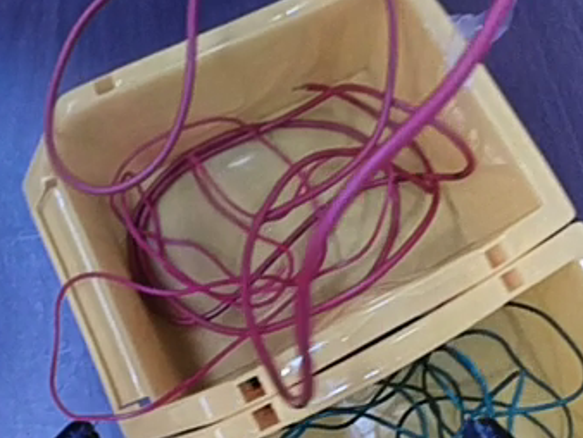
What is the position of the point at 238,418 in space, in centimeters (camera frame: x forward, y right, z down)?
(17.0, -1.5, 6.0)

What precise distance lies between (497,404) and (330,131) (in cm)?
14.8

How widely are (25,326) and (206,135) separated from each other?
12.4cm

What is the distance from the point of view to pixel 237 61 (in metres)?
0.21

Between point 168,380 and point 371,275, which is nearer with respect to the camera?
point 168,380

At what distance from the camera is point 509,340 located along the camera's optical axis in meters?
0.25

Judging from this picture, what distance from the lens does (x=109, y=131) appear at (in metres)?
0.21

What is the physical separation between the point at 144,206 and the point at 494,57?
0.628 feet

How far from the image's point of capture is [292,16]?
201 millimetres

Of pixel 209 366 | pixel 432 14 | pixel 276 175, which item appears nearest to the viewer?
pixel 432 14

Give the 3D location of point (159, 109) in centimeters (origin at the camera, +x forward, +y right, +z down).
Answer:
(21.2, -4.9, -4.0)

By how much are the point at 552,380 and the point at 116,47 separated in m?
0.27

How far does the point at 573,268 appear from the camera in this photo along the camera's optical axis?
0.19 metres

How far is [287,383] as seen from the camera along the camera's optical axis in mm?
172

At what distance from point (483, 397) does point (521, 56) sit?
6.87 inches

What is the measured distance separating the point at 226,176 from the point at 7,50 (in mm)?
143

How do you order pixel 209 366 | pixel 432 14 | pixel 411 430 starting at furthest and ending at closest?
pixel 411 430
pixel 209 366
pixel 432 14

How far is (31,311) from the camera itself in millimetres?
253

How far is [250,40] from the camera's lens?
0.20 m

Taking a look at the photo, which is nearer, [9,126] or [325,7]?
[325,7]

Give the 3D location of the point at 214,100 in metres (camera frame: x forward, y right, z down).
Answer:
(0.231, -0.031, -0.047)

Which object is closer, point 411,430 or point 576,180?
point 411,430

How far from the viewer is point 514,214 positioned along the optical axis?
20.9 cm
